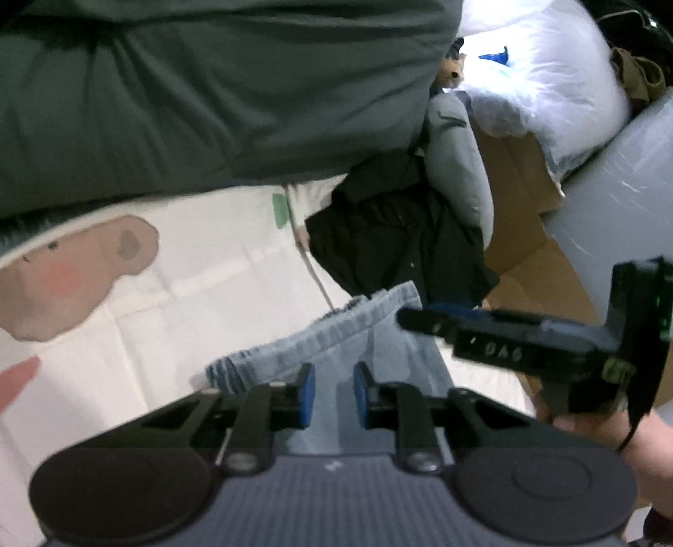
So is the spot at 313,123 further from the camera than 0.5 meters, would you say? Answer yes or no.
no
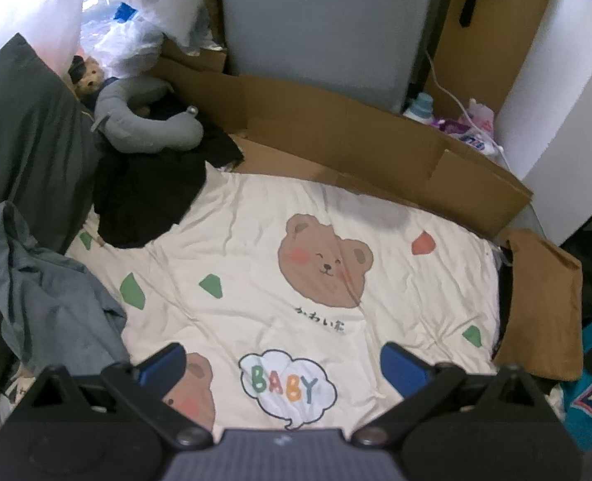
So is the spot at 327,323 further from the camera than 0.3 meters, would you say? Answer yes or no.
yes
